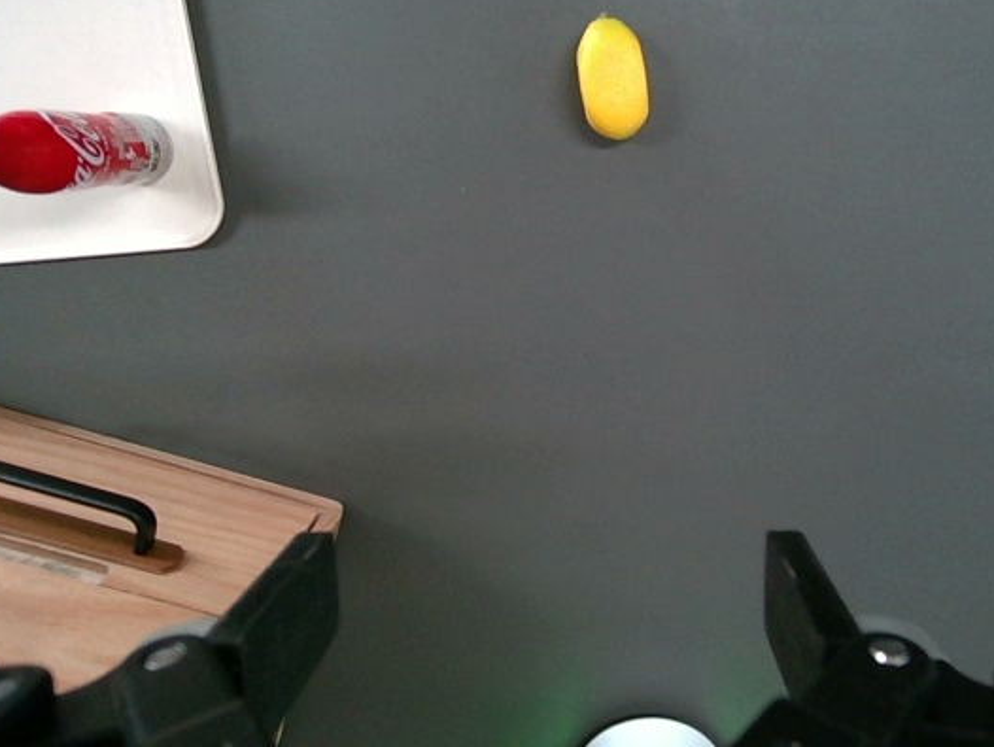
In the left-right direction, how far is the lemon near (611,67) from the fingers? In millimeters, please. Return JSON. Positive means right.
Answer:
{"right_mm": 23}
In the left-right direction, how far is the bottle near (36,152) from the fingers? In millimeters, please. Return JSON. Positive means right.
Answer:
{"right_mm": -300}
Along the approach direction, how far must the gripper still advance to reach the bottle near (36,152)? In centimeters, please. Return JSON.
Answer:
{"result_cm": 26.1}
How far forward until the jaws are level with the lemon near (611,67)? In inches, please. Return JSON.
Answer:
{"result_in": 14.3}
